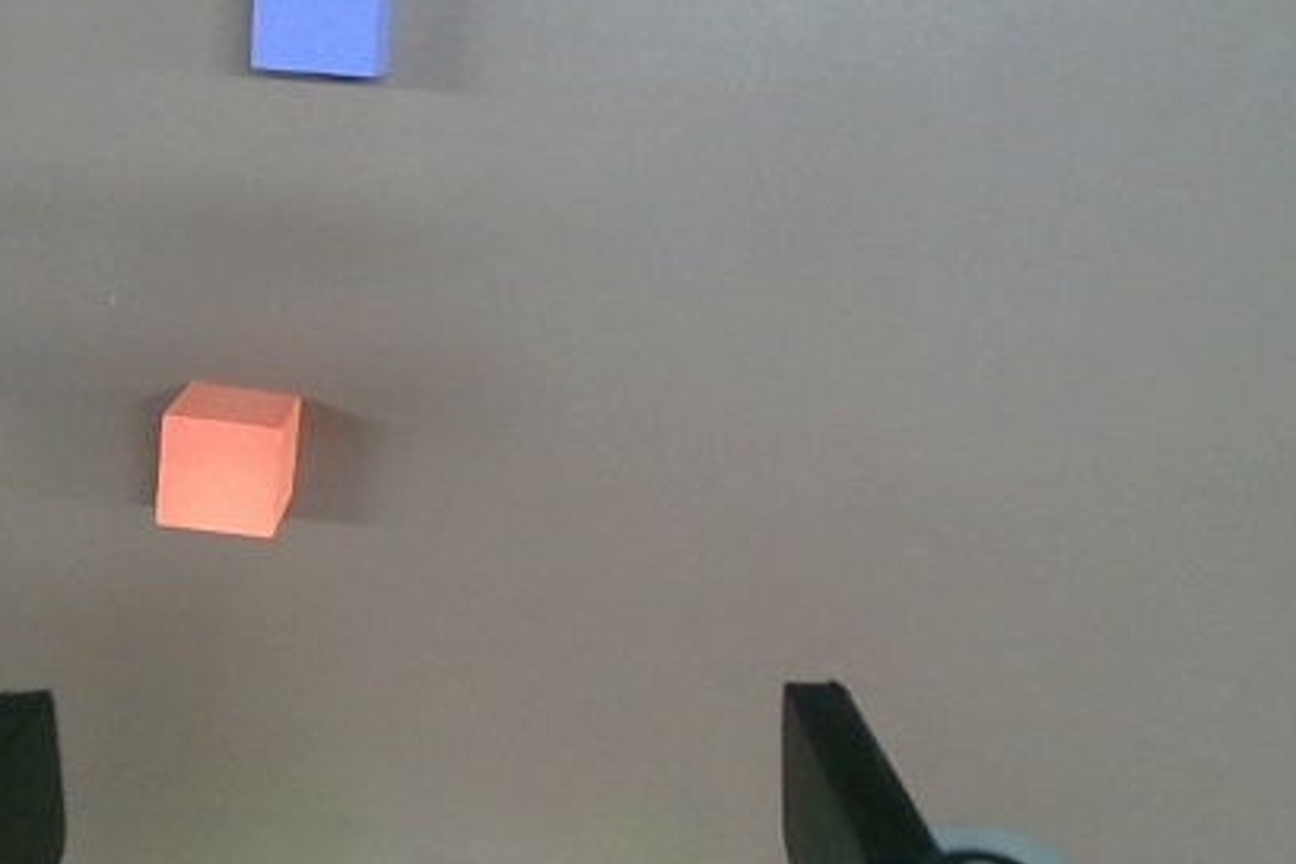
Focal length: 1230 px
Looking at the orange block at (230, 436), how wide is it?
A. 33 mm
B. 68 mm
B. 68 mm
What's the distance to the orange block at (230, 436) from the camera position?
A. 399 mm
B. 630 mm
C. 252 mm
B. 630 mm
